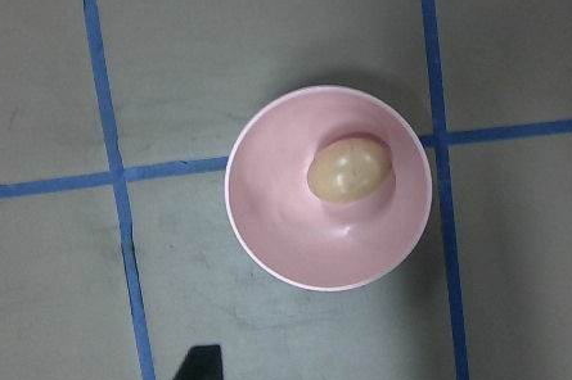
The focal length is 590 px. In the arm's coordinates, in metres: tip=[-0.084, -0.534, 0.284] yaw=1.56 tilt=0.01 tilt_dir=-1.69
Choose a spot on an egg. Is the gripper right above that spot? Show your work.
Egg: pixel (347, 168)
Spot straight below the gripper: (373, 186)
Error right in the image ≈ -0.018 m
Error up in the image ≈ 0.013 m
Image right, in the arm's axes = (cos(yaw), sin(yaw)) = (cos(1.56), sin(1.56)) = (0.011, 1.000)
Image up, in the arm's axes = (-sin(yaw), cos(yaw)) = (-1.000, 0.011)
Move = error right * image right + error up * image up = -0.018 * (0.011, 1.000) + 0.013 * (-1.000, 0.011) = (-0.013, -0.018) m
New position = tip + move = (-0.084, -0.534) + (-0.013, -0.018) = (-0.097, -0.552) m
Length of the move = sqrt((-0.013)^2 + (-0.018)^2) = 0.022 m
Lined up (within 0.02 m)? 0.022 >= 0.02, so no
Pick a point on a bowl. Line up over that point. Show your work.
Bowl: pixel (321, 245)
Spot straight below the gripper: (373, 186)
Error right in the image ≈ -0.038 m
Error up in the image ≈ -0.045 m
Image right, in the arm's axes = (cos(yaw), sin(yaw)) = (cos(1.56), sin(1.56)) = (0.011, 1.000)
Image up, in the arm's axes = (-sin(yaw), cos(yaw)) = (-1.000, 0.011)
Move = error right * image right + error up * image up = -0.038 * (0.011, 1.000) + (-0.045) * (-1.000, 0.011) = (0.045, -0.038) m
New position = tip + move = (-0.084, -0.534) + (0.045, -0.038) = (-0.039, -0.572) m
Length of the move = sqrt(0.045^2 + (-0.038)^2) = 0.059 m
Lined up before the move (within 0.02 m)? 0.059 >= 0.02, so no
